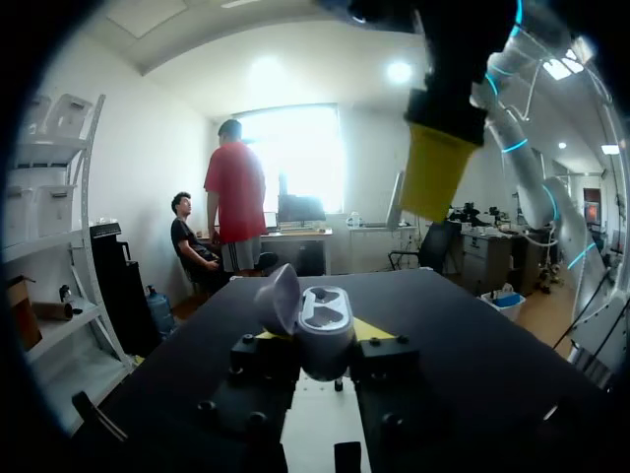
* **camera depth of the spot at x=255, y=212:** 1.46 m.
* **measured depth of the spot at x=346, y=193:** 2.77 m.
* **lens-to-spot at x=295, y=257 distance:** 2.26 m.
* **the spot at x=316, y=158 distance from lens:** 2.70 m.
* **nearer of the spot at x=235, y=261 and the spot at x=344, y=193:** The spot at x=235, y=261.
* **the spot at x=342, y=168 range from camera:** 2.71 m.
